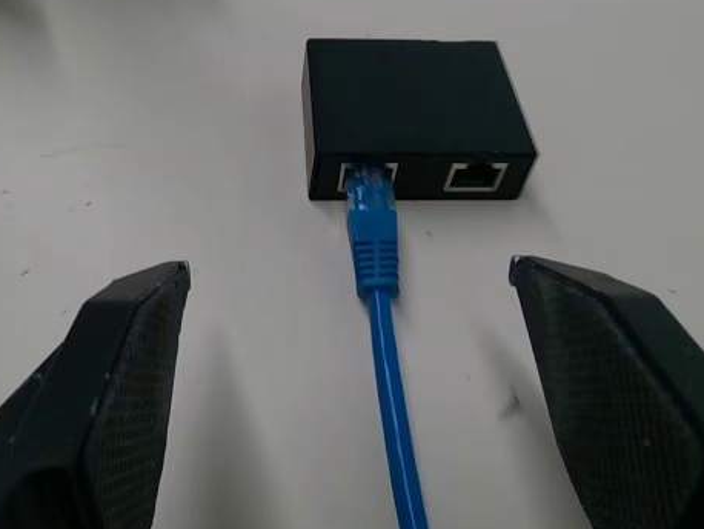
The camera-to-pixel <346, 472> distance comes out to 12.7 centimeters.
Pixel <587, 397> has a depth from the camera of 8.3 centimeters.
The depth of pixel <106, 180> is 16.0 centimeters.
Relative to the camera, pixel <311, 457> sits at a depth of 12.8 centimeters.
